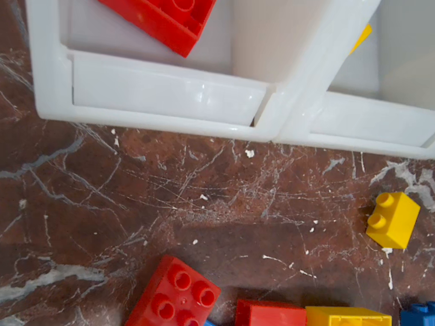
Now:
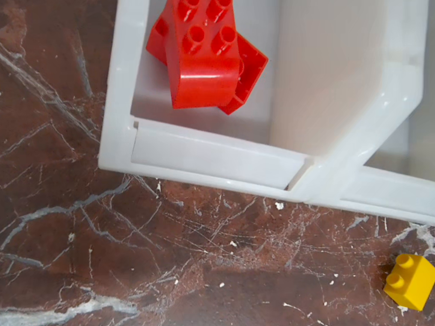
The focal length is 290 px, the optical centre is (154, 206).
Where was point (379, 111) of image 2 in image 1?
[337, 15]
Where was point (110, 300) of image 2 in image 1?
[74, 269]
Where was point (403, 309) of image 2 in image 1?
[387, 251]
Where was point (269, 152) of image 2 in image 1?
[226, 82]
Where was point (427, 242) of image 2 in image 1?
[407, 180]
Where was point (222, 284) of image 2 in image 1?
[195, 241]
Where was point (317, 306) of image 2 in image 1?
[298, 256]
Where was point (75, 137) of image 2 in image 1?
[16, 93]
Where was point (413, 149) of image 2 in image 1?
[384, 83]
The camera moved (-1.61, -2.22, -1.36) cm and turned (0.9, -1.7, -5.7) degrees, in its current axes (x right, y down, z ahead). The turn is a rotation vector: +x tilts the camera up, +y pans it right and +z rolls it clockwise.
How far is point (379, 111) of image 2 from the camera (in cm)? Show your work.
Same point in image 1: (337, 15)
Lens distortion: small, but non-square pixels can throw off triangulation
Depth by eye ≈ 12.6 cm
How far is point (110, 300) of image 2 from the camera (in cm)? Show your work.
Same point in image 1: (74, 269)
Lens distortion: small, but non-square pixels can throw off triangulation
Depth by eye ≈ 17.0 cm
